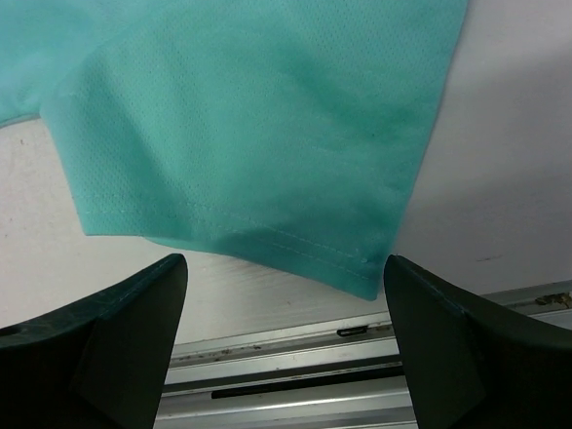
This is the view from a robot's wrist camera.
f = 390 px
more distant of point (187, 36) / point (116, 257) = point (116, 257)
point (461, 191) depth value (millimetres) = 140
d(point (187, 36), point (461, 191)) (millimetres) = 118
